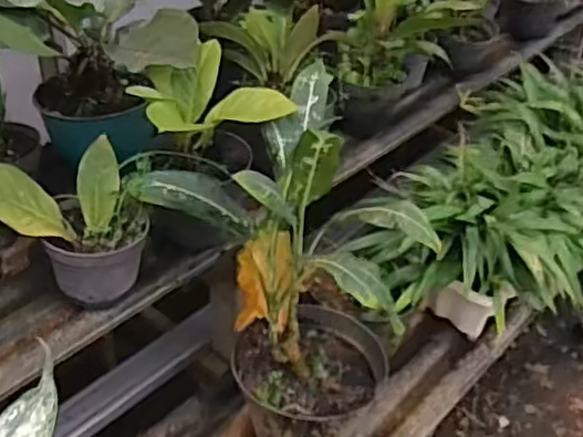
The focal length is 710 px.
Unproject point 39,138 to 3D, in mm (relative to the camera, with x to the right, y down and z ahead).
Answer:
(-473, -149, 1289)

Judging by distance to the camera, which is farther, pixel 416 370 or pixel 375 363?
pixel 416 370

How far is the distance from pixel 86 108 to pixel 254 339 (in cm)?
51.8

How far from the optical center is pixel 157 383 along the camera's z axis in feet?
4.54

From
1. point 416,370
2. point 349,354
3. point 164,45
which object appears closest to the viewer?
point 164,45

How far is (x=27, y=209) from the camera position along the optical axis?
3.305ft

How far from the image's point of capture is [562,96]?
1.72m

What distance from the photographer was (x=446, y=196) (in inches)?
55.78

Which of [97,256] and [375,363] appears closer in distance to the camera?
[97,256]

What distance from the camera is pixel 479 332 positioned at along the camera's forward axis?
151.8cm

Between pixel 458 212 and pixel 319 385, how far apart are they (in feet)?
1.36

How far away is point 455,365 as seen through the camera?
1.47 meters

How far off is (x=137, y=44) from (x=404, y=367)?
2.671 feet

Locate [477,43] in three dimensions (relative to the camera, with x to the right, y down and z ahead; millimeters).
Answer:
(453, -432, 1775)

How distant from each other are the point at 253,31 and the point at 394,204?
19.56 inches

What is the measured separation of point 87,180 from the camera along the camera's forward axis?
1075 millimetres

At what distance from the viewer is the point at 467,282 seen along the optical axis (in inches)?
52.35

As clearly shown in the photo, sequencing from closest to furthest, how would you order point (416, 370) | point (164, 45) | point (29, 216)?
point (29, 216), point (164, 45), point (416, 370)

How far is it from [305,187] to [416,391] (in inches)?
22.41

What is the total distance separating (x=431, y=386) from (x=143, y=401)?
549mm

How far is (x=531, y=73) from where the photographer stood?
179.4cm

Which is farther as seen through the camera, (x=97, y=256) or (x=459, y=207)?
(x=459, y=207)

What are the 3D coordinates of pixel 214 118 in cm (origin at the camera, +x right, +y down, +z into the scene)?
(-12.4, -15.9, 111.9)
